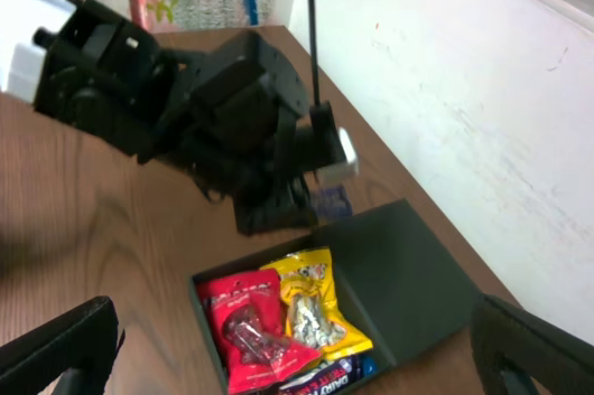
The yellow packet, left of the hand or right of it?
[a] right [b] left
=> [a]
In this wrist-cam shot, is the lid right of the fingers?
[a] Yes [b] No
=> [a]
If the end effector travels 10 cm straight along where it's pointed, does it stop short of the lid?
[a] No [b] Yes
=> [b]
